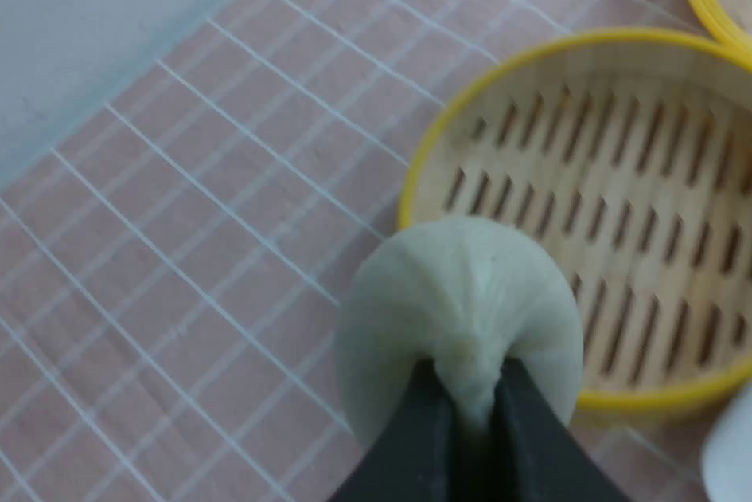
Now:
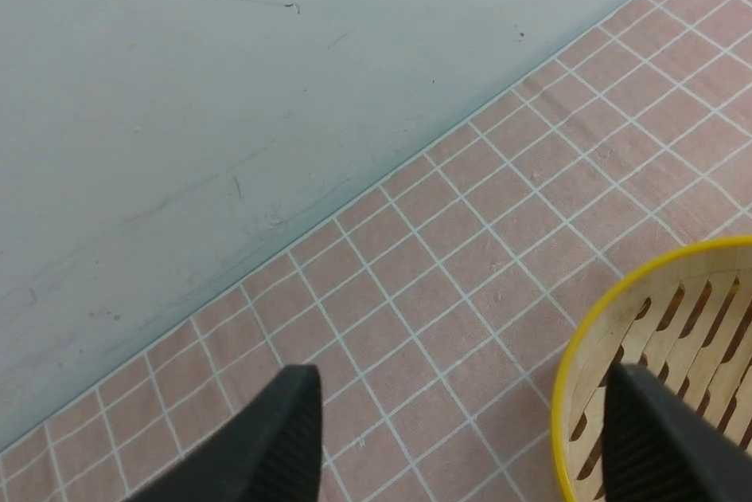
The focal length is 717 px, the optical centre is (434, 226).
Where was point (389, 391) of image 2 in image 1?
[207, 271]
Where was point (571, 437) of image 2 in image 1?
hidden
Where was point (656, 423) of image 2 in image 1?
on the gripper
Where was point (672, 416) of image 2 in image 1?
on the gripper
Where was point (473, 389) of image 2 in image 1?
[306, 249]
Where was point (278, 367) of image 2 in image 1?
[61, 275]
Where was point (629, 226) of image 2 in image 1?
[449, 61]
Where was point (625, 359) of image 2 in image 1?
[467, 181]
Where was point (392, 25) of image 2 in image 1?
out of view
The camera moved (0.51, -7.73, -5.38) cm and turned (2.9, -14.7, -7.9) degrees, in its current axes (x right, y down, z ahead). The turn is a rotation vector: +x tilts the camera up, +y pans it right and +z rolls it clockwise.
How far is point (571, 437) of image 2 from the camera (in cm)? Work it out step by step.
Match in image 1: hidden, so can't triangulate
Depth ≈ 42.7 cm
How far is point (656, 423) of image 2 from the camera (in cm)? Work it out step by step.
Match in image 1: it moves with the camera, so can't triangulate
Depth ≈ 9.5 cm
